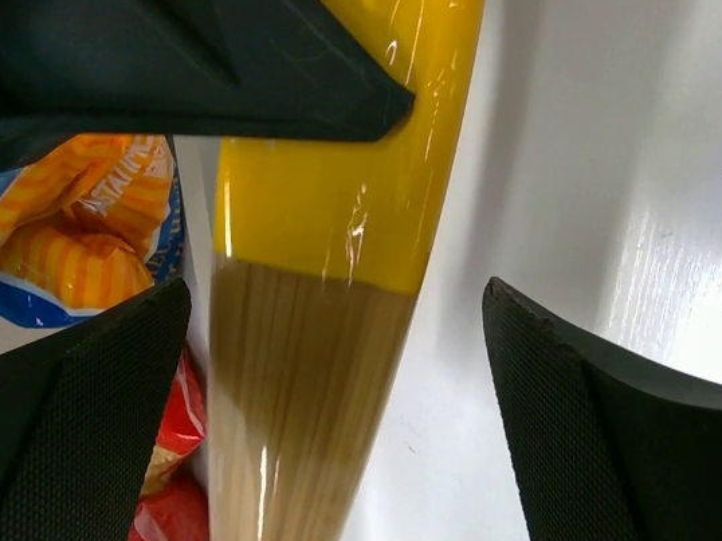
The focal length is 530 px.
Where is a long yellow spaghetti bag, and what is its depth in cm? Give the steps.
Position in the image: (325, 226)
Edge pixels: (217, 200), (435, 230)
Apparent size = sqrt((435 - 217)**2 + (230 - 200)**2) = 220 px
Real size ~ 5.0 cm
Depth = focal length * real size / apparent size = 530 * 5.0 / 220 = 12.0 cm
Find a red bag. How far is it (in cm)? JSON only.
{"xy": [171, 516], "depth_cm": 35.4}
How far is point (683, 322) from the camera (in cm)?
19.3
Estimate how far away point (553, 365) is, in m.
0.094
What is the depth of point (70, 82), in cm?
10.4
